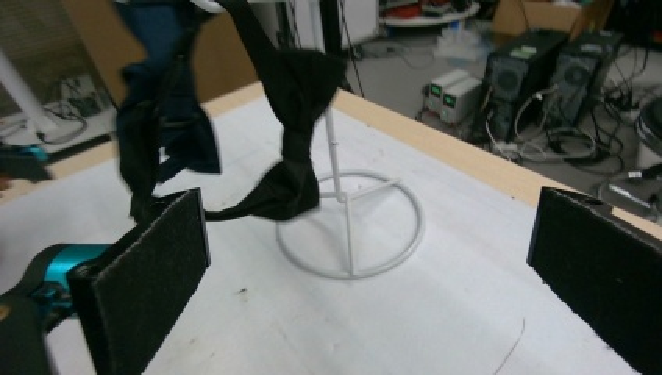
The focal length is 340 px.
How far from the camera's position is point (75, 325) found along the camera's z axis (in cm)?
26.5

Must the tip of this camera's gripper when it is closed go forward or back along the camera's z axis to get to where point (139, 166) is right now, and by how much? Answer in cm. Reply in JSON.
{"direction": "forward", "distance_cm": 6.8}

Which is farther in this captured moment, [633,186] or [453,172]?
[633,186]

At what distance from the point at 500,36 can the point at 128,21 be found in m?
2.561

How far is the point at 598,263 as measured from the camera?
6.9 cm

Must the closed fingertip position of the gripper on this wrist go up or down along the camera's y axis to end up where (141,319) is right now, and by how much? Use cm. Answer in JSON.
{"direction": "down", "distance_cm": 1.8}

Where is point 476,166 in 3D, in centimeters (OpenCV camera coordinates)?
(17.1, -2.4, 39.7)

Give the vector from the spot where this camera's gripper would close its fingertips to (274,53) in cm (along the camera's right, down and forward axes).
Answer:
(-3.7, -7.3, 5.7)

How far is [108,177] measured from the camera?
1.357ft

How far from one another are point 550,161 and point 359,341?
143.5 centimetres

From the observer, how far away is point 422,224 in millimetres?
305

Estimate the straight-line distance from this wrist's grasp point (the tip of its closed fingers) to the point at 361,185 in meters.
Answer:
0.250

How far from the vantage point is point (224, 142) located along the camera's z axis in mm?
449

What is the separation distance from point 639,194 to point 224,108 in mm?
1307

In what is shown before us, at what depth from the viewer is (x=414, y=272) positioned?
0.895 feet

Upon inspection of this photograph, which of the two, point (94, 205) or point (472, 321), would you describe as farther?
point (94, 205)

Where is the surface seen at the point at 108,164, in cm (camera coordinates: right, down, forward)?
(-28.7, -2.8, 43.5)

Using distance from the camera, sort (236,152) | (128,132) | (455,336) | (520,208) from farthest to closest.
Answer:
(236,152) > (520,208) > (455,336) > (128,132)

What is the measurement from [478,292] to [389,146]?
0.675 feet

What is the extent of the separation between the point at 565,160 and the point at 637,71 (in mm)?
997

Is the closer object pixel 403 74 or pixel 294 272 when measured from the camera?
pixel 294 272

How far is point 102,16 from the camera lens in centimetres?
141.7

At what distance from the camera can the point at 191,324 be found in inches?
10.09

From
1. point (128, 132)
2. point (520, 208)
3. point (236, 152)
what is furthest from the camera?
point (236, 152)

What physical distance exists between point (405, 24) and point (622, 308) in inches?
105.49

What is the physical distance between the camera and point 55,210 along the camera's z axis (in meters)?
0.377

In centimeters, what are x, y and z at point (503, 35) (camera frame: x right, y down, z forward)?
(112.8, -99.1, 220.3)
